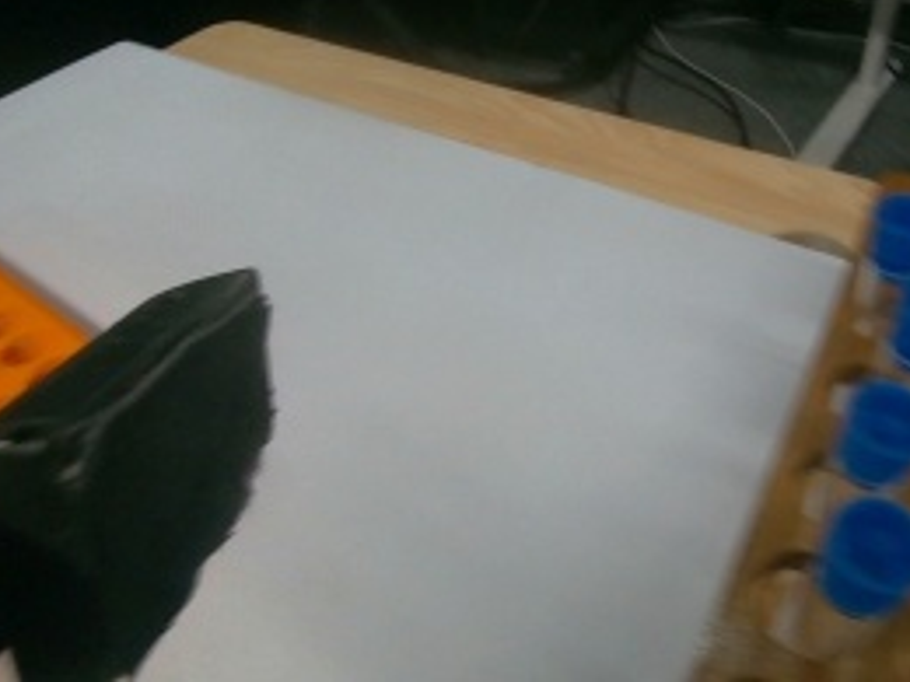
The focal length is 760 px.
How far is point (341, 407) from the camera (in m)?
0.314
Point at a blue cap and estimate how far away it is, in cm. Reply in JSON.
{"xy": [876, 550], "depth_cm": 12.6}
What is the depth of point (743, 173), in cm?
45.2
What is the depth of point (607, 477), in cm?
28.0
